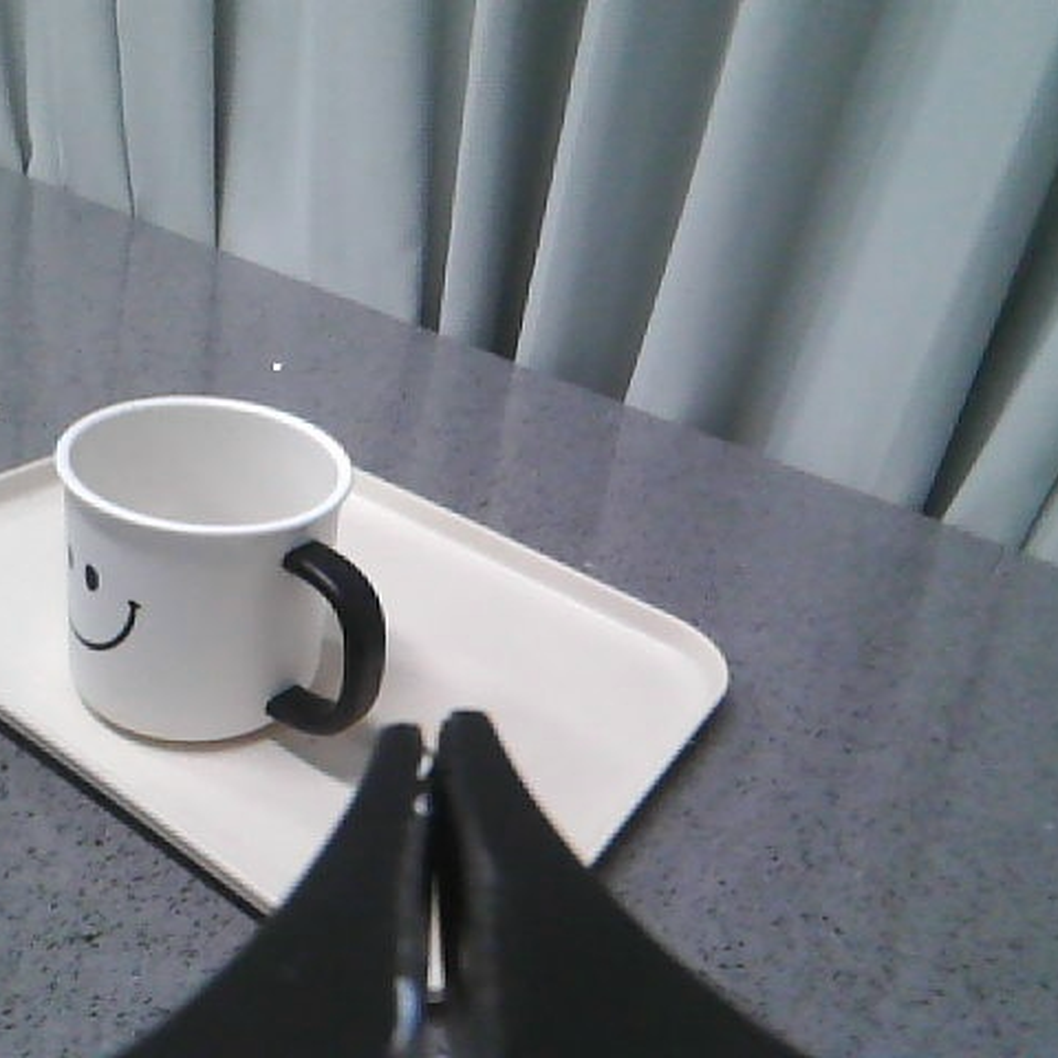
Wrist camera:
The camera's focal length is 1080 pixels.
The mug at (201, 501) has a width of 0.089 metres.
